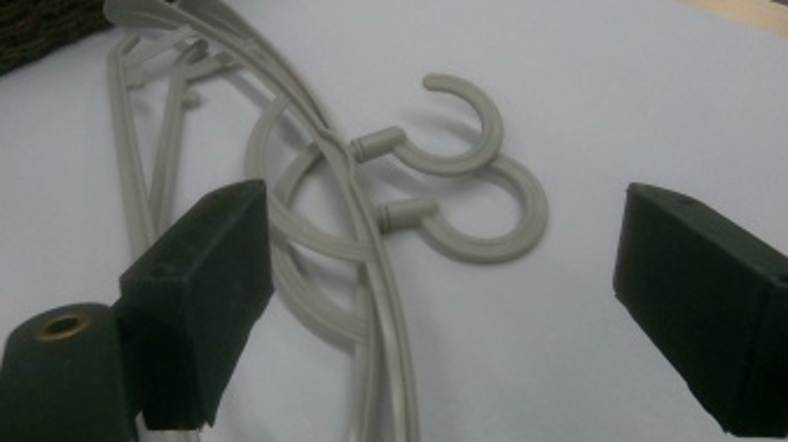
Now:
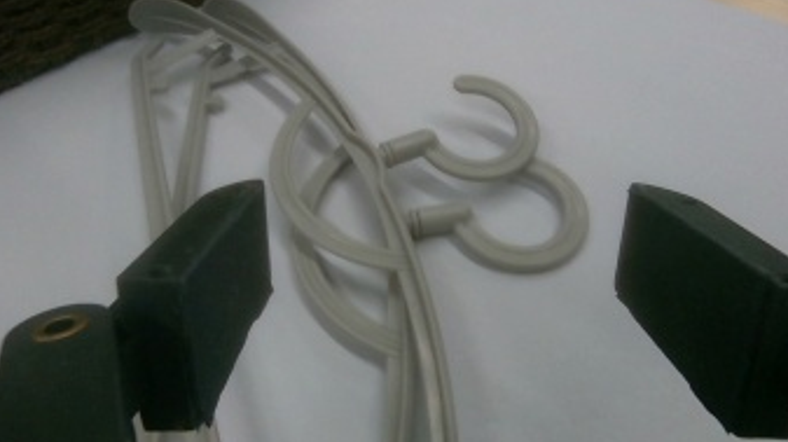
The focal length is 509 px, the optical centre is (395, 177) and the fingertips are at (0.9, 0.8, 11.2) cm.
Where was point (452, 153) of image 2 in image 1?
[420, 149]
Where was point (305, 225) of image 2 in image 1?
[278, 219]
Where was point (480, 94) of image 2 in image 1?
[448, 92]
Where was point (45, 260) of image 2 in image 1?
[26, 258]
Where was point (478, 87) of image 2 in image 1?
[446, 85]
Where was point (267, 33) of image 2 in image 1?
[242, 29]
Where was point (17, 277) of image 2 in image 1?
[0, 275]
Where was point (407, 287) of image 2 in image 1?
[374, 278]
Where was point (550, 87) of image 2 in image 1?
[517, 85]
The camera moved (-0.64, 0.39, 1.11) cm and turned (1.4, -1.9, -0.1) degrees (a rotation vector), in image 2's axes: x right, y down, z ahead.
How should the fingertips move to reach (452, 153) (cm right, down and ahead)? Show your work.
Match in image 1: (420, 149)
Lens distortion: small
Without the rotation = (420, 149) rotated by (-1.4, 1.9, 0.1) degrees = (437, 161)
Parallax in x = 437 − 452 = -15 px
Pixels from centre = 437 − 395 = 42 px
Depth = (focal length × move right − pixels from centre × move ahead) / parallax = (509 × (-0.64) − 42 × 1.11) / (-15) = (-325.76 − 46.62) / (-15) = -372.38 / (-15) = 24.8 cm
Right of the camera = (x − centre x) × depth / focal length = (452 − 395) × 24.8 / 509 = 2.8 cm
Down from the camera = (y − centre y) × depth / focal length = (153 − 177) × 24.8 / 509 = -1.2 cm
From the fingertips = (right, down, depth) − fingertips = (2.8, -1.2, 24.8) − (0.9, 0.8, 11.2) = (1.9, -2.0, 13.6) cm
Would closing now pinch that exact spot? no
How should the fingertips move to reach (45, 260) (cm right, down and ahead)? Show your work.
Match in image 1: (26, 258)
Lens distortion: small
Without the rotation = (26, 258) rotated by (-1.4, 1.9, 0.1) degrees = (50, 268)
Parallax in y = 268 − 260 = 8 px, too small to triangulate
Depth ≈ 22.8 cm
Right of the camera = (x − centre x) × depth / focal length = (45 − 395) × 22.8 / 509 = -15.7 cm
Down from the camera = (y − centre y) × depth / focal length = (260 − 177) × 22.8 / 509 = 3.7 cm
From the fingertips = (right, down, depth) − fingertips = (-15.7, 3.7, 22.8) − (0.9, 0.8, 11.2) = (-16.6, 2.9, 11.6) cm
Would closing now pinch that exact spot? no
